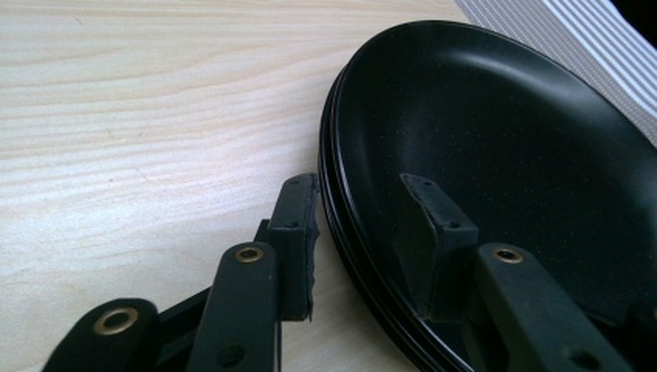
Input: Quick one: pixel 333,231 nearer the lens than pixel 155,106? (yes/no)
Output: Yes.
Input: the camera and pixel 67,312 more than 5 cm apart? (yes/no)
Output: Yes.
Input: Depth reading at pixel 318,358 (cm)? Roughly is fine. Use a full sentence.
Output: Pixel 318,358 lies at roughly 14 cm from the camera.
